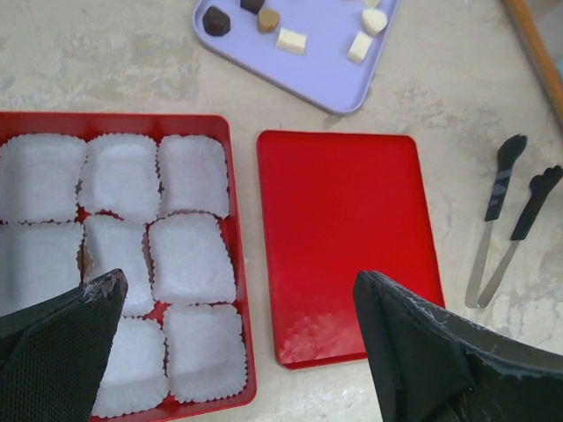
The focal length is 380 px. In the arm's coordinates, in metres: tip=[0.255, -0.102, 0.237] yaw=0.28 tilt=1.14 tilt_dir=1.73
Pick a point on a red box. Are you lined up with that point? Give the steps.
Red box: at (2, 125)
Where the gripper would land, going straight down: (198, 306)
Gap right in the image ≈ -0.172 m
Gap up in the image ≈ 0.141 m
Image right, in the arm's axes = (cos(yaw), sin(yaw)) = (cos(0.28), sin(0.28)) = (0.961, 0.276)
Image up, in the arm's axes = (-sin(yaw), cos(yaw)) = (-0.276, 0.961)
Move = gap right × image right + gap up × image up = -0.172 × (0.961, 0.276) + 0.141 × (-0.276, 0.961) = (-0.204, 0.088) m
New position = tip + move = (0.255, -0.102) + (-0.204, 0.088) = (0.051, -0.014) m
Length of the move = √((-0.204)² + 0.088²) = 0.222 m
Lined up (within 0.02 m)? 0.222 ≥ 0.02, so no
